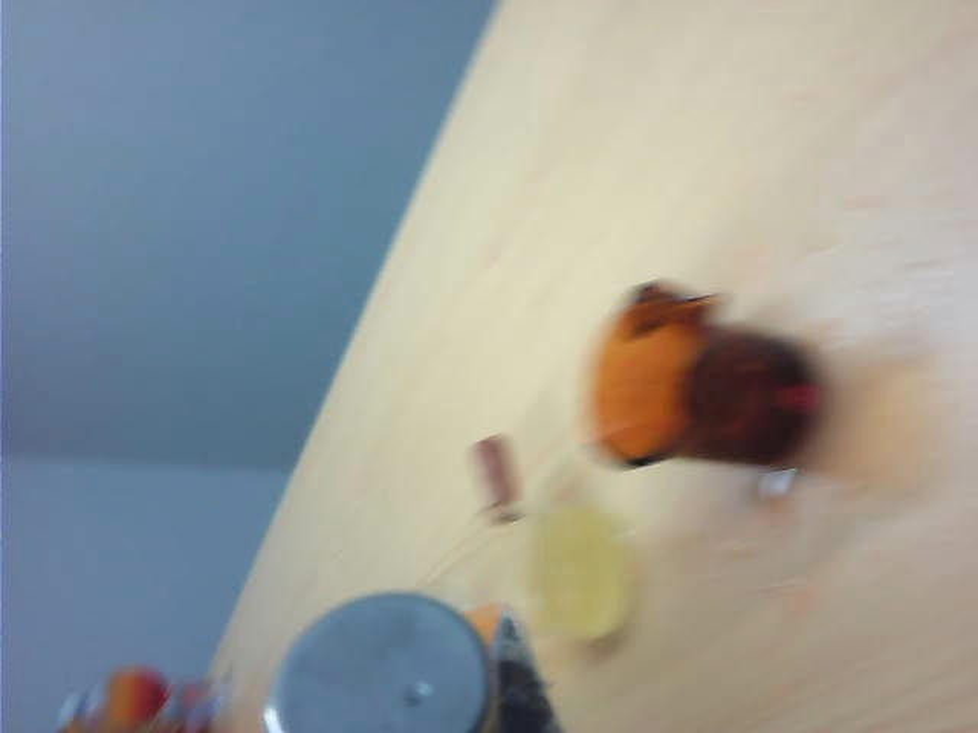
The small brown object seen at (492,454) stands four centimetres high.
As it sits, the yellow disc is three centimetres tall.
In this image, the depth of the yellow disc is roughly thirty-two centimetres.
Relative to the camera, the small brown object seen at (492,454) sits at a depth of thirty-seven centimetres.
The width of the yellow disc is five centimetres.
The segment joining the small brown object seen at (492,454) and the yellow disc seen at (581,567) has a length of eight centimetres.
